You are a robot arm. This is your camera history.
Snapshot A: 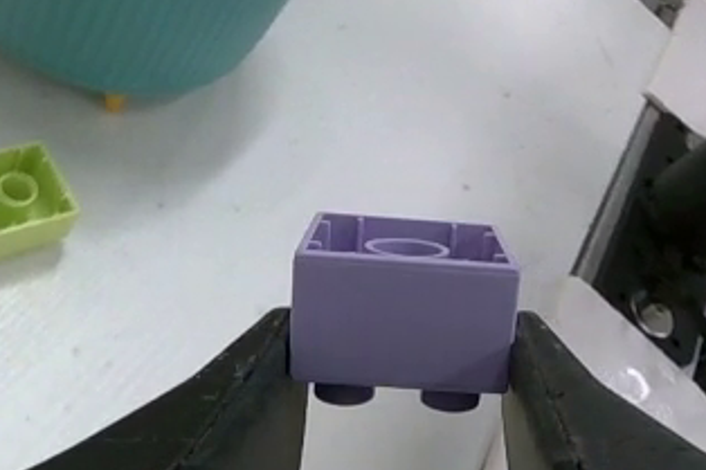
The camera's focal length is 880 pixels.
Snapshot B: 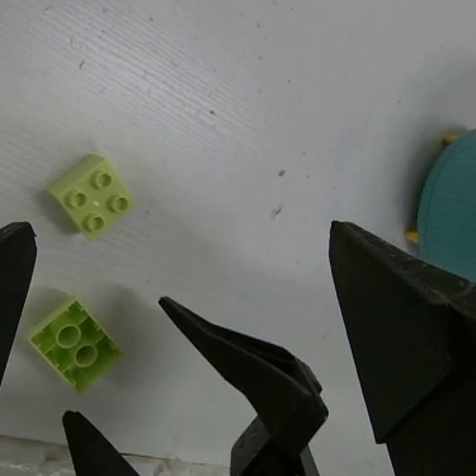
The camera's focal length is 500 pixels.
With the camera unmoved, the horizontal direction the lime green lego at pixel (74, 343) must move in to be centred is right.
